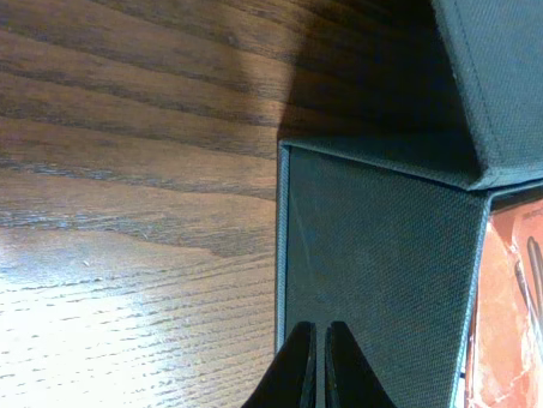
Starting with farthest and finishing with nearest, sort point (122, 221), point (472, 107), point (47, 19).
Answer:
point (122, 221) > point (47, 19) > point (472, 107)

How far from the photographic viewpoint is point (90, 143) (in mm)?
111

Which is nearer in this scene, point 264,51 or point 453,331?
point 453,331

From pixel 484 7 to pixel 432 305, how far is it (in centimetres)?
6.9

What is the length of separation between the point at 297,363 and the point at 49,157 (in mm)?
83

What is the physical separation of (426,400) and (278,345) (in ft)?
0.253

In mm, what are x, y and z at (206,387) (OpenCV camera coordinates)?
(-24, 70, 153)

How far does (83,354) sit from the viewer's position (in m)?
0.126

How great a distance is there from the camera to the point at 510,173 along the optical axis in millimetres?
73

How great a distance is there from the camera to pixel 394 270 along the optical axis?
9.9 cm

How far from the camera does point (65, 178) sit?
0.111 meters

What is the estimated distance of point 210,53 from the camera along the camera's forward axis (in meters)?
0.119

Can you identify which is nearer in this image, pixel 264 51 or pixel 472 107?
pixel 472 107

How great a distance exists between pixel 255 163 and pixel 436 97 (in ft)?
0.312

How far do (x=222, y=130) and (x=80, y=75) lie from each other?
1.60 inches

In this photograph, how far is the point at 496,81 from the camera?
0.076m

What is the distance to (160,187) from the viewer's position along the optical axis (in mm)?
123

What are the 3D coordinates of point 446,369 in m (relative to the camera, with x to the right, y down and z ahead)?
(0.042, 0.039, 0.088)

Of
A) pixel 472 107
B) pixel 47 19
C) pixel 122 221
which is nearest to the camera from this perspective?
pixel 472 107

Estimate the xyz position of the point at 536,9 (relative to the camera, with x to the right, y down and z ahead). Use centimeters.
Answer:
(6.7, -5.0, 9.1)

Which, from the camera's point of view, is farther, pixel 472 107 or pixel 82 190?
pixel 82 190

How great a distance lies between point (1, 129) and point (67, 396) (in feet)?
0.268

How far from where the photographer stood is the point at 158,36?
0.112 m
